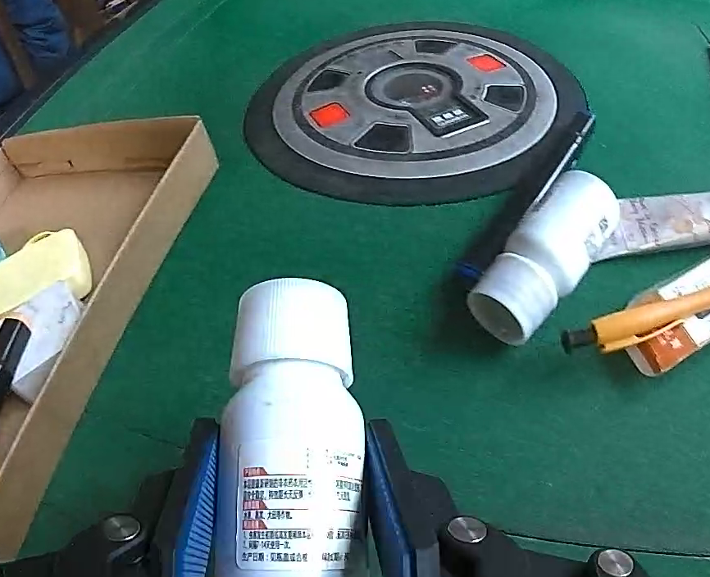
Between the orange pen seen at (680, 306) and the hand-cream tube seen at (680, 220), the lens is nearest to the orange pen.
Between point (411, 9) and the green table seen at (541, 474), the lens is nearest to the green table seen at (541, 474).
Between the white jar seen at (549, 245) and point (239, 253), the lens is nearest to the white jar seen at (549, 245).
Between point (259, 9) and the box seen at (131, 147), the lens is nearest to the box seen at (131, 147).
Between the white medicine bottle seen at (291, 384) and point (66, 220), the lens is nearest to the white medicine bottle seen at (291, 384).
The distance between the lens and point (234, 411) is 10.6 centimeters.
